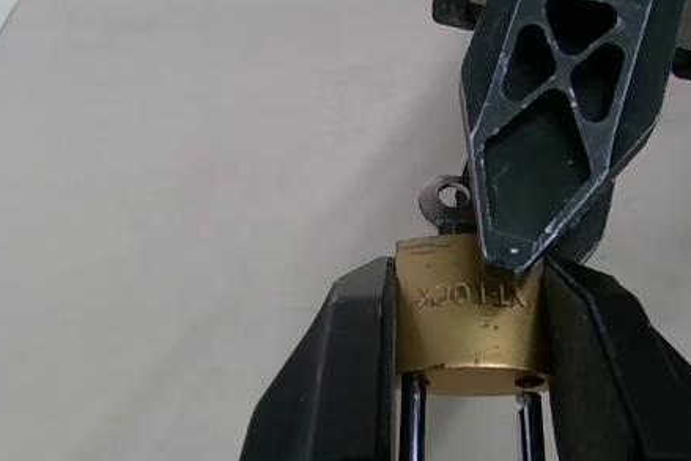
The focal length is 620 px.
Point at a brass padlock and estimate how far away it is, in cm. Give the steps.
Pixel: (468, 328)
Endpoints: (471, 234), (474, 393)
Size in the image = √((474 − 471)² + (393 − 234)²) = 159 px
Actual size ≈ 2.5 cm
Depth = focal length × actual size ÷ size in the image = 620 × 2.5 ÷ 159 = 9.7 cm
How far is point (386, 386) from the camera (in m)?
0.070
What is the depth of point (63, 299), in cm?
23.7
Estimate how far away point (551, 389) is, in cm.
9.5
